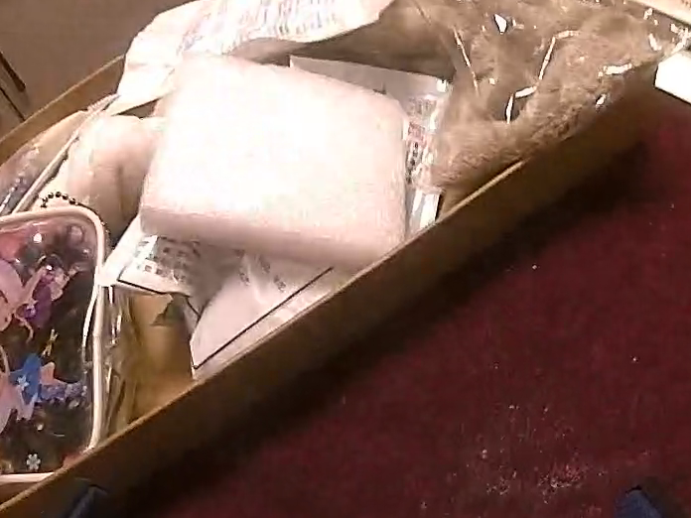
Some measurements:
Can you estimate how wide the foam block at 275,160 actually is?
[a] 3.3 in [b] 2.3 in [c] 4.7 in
a
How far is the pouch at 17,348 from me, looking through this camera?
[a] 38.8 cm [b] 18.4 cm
b
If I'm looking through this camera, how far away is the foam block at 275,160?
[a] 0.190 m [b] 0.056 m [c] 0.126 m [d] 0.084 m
a
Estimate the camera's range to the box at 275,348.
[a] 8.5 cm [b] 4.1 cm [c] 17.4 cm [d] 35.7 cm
c
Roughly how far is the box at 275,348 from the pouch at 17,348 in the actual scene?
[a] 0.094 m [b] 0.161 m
a
